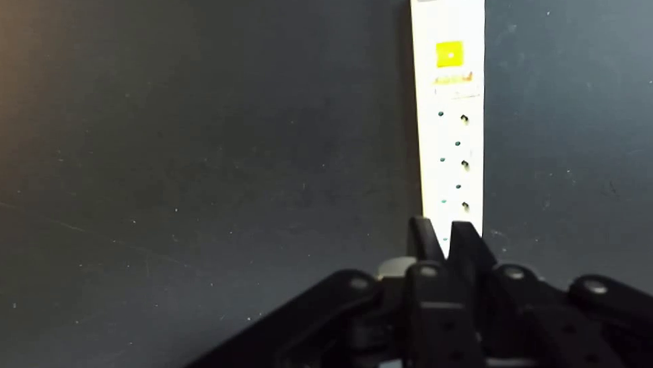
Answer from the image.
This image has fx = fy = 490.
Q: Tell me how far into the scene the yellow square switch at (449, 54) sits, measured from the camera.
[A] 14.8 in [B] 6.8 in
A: [A] 14.8 in
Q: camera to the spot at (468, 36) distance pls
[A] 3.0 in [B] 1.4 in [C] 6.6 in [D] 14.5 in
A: [D] 14.5 in
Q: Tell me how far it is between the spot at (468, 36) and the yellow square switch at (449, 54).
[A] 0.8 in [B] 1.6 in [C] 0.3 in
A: [A] 0.8 in
